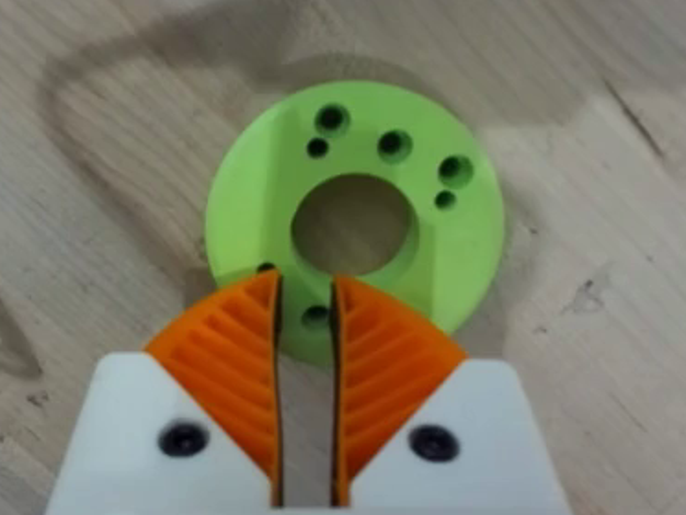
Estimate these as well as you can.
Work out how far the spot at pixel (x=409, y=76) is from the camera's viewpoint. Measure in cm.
Estimated at 21 centimeters.
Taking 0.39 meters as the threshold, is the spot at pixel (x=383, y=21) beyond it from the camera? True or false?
False
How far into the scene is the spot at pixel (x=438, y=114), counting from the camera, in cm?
The camera is 19 centimeters from the spot at pixel (x=438, y=114).
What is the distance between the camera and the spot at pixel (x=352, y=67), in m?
Its depth is about 0.20 meters.
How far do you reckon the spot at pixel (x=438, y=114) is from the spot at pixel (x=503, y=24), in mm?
About 38 millimeters, straight-line.
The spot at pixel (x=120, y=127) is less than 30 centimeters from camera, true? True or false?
True
